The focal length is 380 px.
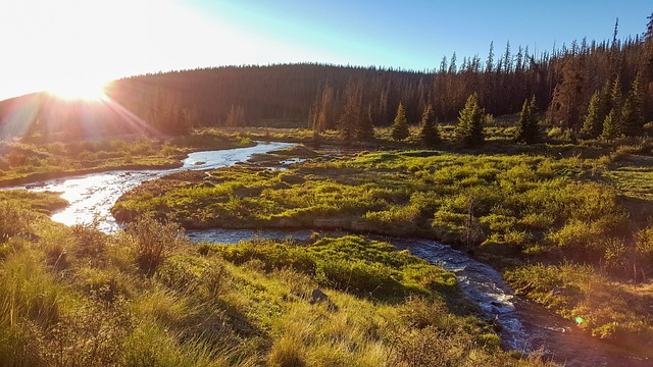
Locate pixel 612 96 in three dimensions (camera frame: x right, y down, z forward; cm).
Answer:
(3711, -1131, 4988)

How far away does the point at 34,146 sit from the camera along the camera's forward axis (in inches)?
2037

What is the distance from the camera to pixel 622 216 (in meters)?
16.4

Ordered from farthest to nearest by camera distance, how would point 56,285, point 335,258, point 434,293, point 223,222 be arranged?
point 223,222 → point 335,258 → point 434,293 → point 56,285

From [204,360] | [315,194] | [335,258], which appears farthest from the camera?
[315,194]

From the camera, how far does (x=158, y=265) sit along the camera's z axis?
830cm

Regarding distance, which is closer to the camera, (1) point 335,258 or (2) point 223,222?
(1) point 335,258

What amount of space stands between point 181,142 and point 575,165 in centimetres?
5936

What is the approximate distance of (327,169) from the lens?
3731 cm

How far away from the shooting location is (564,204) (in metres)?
19.4

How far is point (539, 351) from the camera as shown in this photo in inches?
365

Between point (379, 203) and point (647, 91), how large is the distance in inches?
2638

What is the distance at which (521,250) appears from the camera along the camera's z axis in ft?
54.0

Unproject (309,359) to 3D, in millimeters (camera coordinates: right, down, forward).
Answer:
(-219, 2289, 5004)

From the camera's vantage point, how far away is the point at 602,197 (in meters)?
18.8

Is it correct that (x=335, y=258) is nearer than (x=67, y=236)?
No

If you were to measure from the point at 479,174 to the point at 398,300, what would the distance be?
19.5 metres

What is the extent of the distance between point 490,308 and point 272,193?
17.1 meters

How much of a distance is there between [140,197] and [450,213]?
19.7 meters

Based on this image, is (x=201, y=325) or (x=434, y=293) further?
(x=434, y=293)

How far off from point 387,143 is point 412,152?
18.4 metres

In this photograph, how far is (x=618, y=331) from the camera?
10.4 metres

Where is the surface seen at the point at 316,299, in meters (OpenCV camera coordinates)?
(-0.24, 2.81, 9.33)
